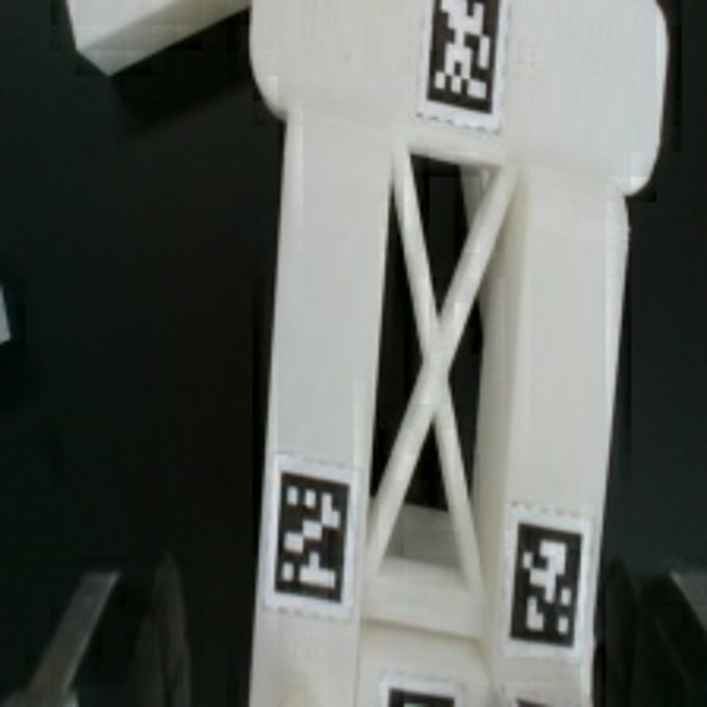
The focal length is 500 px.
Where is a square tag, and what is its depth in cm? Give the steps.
Pixel: (314, 503)
Endpoints: (270, 535), (352, 538)
Apparent size = √((352 − 270)² + (538 − 535)²) = 82 px
True size ≈ 2.4 cm
Depth = focal length × true size / apparent size = 500 × 2.4 / 82 = 14.6 cm
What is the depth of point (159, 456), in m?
0.237
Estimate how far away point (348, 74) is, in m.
0.143
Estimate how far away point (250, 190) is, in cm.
23.2
